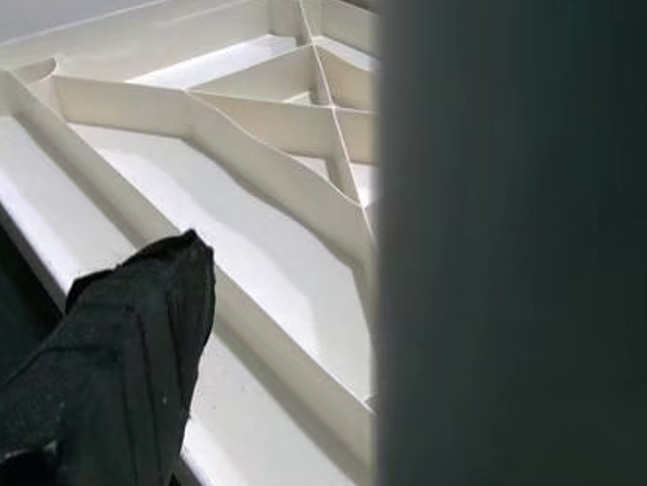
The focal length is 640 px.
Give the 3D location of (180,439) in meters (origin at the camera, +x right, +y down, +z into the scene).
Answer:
(-0.020, 0.027, 0.092)

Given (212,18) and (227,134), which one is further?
(212,18)

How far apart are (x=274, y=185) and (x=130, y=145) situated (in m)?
0.102

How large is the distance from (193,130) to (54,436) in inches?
10.76

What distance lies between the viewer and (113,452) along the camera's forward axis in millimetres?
71

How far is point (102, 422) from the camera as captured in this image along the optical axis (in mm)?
68

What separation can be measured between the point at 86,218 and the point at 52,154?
0.077 meters

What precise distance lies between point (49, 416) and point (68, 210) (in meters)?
0.233

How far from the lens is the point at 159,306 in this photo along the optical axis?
84 mm

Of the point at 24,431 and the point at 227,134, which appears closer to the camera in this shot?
the point at 24,431

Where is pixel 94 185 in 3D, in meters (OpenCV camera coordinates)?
(-0.101, -0.026, 0.284)

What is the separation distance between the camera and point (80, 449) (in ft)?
0.213

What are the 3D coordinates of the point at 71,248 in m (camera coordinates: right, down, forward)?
(-0.101, 0.002, 0.261)

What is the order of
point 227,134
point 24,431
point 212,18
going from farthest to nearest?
point 212,18, point 227,134, point 24,431

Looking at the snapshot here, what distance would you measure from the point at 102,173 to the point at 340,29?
0.239m

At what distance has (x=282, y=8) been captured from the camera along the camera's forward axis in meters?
0.471

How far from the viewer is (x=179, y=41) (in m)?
0.437

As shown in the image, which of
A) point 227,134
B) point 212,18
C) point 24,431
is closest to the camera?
point 24,431

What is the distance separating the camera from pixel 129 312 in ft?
0.259

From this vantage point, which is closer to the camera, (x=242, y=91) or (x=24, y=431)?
(x=24, y=431)

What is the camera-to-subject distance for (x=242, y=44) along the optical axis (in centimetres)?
45.6

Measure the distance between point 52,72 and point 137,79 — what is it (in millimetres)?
50

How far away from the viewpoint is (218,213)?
267mm
